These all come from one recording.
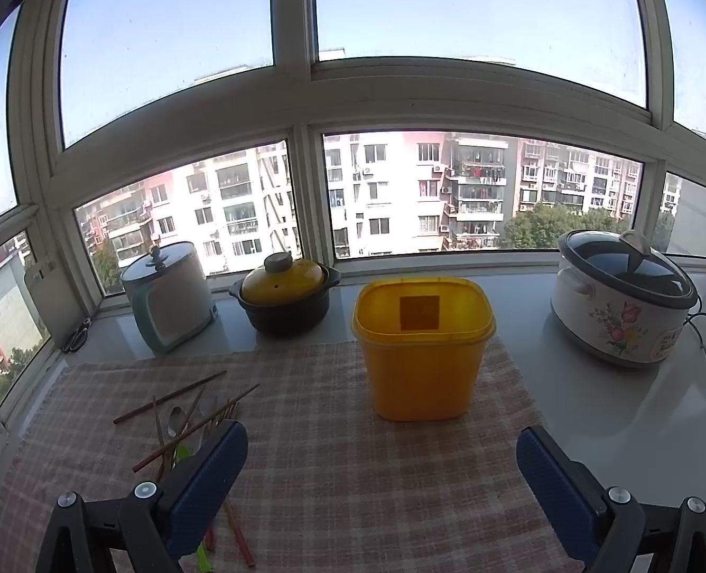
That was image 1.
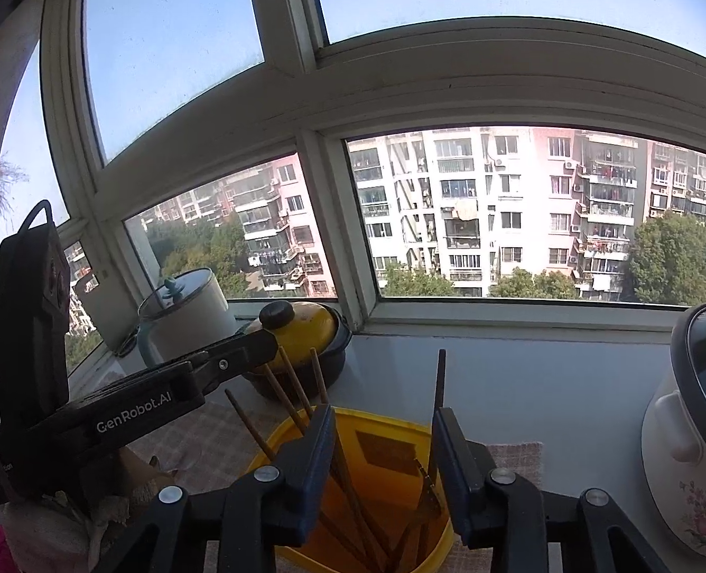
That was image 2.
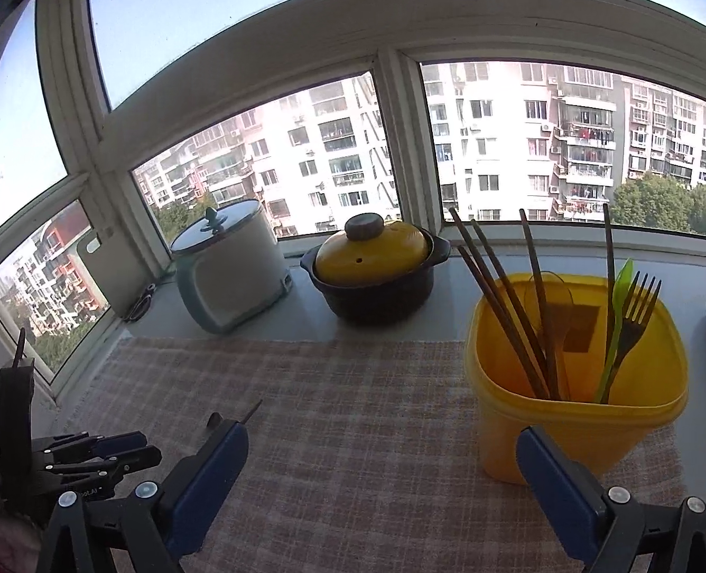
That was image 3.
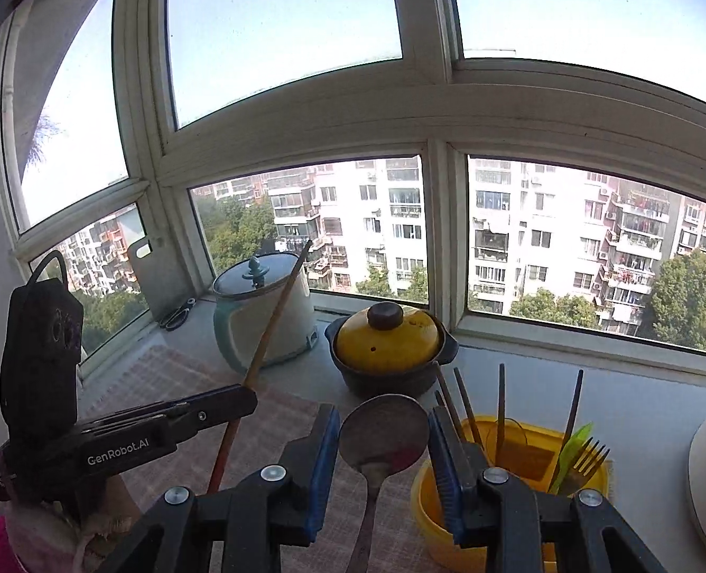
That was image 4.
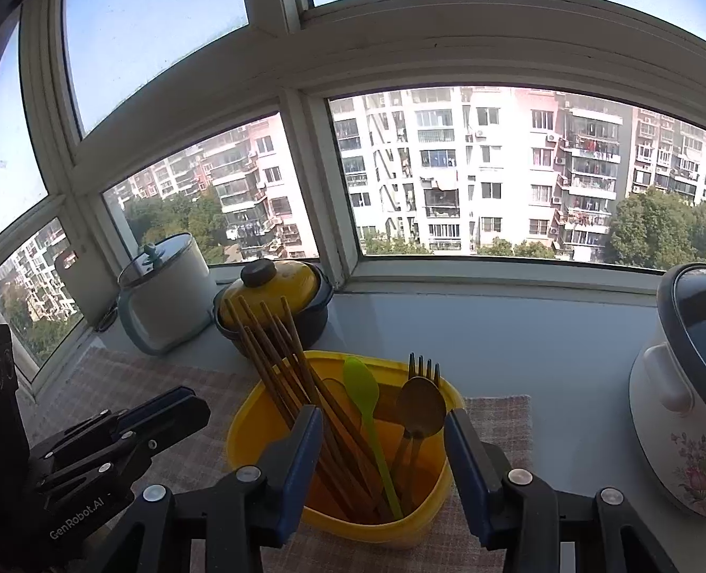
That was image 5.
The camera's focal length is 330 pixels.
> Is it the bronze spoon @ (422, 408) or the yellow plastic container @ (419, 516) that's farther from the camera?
bronze spoon
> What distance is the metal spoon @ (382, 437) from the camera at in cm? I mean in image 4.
10.7
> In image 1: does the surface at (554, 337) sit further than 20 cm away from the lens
Yes
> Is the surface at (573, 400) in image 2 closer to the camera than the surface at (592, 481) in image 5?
No
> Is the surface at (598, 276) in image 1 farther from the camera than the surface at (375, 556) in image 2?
Yes
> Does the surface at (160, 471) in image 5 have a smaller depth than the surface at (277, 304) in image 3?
Yes
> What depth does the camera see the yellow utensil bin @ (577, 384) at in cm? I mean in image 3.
23.4
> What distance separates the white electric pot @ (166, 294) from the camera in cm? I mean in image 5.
48.5
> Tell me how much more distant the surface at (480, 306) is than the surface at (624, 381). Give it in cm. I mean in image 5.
17.2
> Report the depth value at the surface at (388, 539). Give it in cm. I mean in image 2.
23.5
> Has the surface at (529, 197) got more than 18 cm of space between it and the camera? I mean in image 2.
Yes
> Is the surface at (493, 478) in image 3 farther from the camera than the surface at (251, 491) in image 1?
No
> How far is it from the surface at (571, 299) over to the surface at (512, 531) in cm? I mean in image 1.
35.0
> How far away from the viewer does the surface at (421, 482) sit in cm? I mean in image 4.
19.4
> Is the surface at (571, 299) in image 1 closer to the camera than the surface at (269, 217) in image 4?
Yes
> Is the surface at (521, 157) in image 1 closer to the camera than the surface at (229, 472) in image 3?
No
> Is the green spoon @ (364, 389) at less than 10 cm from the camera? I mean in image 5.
No
